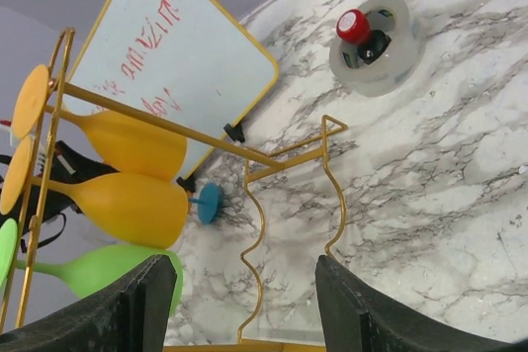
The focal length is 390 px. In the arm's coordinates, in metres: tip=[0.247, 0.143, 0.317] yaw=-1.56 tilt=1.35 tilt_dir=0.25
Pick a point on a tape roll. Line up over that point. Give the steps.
Tape roll: at (387, 13)
Spot straight below the gripper: (500, 320)
Gap right in the image ~ -0.028 m
Gap up in the image ~ 0.354 m
Image right, in the arm's axes = (cos(yaw), sin(yaw)) = (cos(-1.56), sin(-1.56)) = (0.011, -1.000)
Image up, in the arm's axes = (-sin(yaw), cos(yaw)) = (1.000, 0.011)
Move = gap right * image right + gap up * image up = -0.028 * (0.011, -1.000) + 0.354 * (1.000, 0.011) = (0.354, 0.032) m
Target = tip + move = (0.247, 0.143) + (0.354, 0.032) = (0.601, 0.175) m
Distance to move = sqrt(0.354**2 + 0.032**2) = 0.355 m
Lined up to begin with (within 0.02 m)? 0.355 >= 0.02, so no
